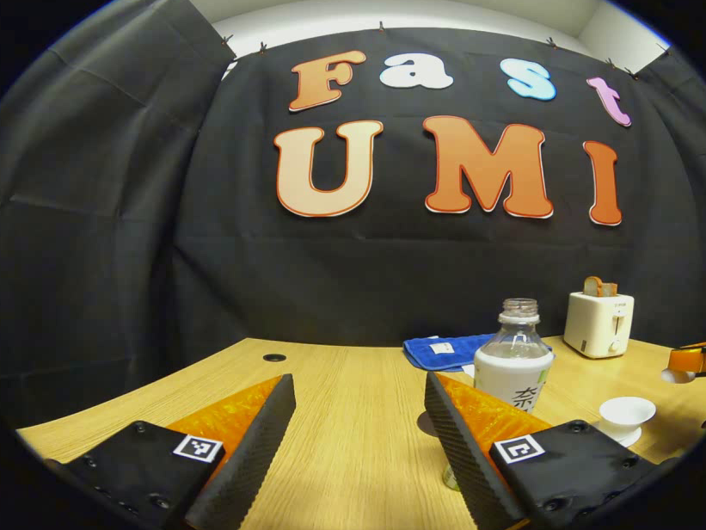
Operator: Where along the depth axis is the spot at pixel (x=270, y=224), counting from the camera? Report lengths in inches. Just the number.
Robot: 29.4
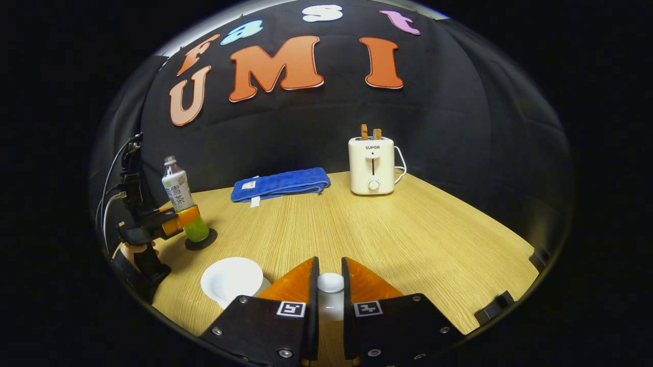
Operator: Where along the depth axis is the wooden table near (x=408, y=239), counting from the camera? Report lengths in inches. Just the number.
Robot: 9.5
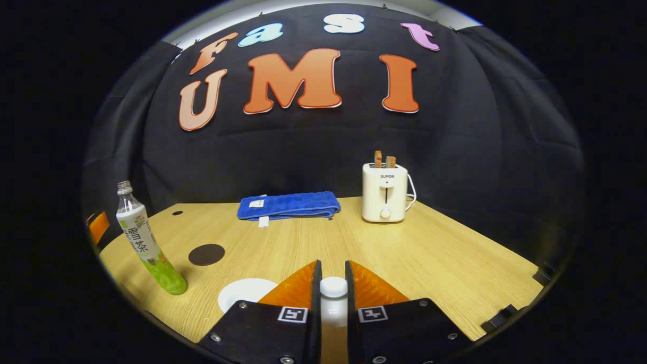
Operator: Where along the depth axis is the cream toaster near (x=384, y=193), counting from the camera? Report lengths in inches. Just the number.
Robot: 17.1
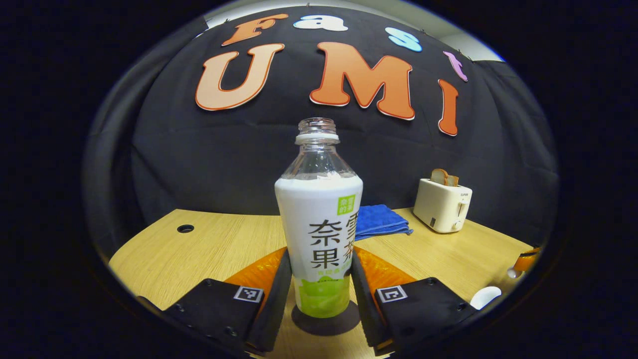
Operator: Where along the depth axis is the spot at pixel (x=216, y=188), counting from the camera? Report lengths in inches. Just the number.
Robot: 17.7
